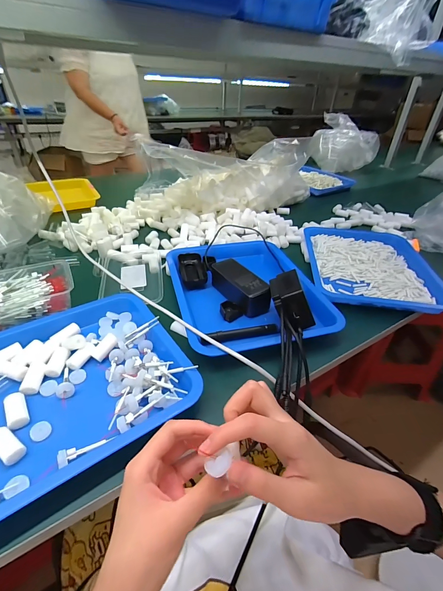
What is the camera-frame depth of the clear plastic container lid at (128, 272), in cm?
58.3
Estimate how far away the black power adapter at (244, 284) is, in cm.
53.1
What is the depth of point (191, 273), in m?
0.582
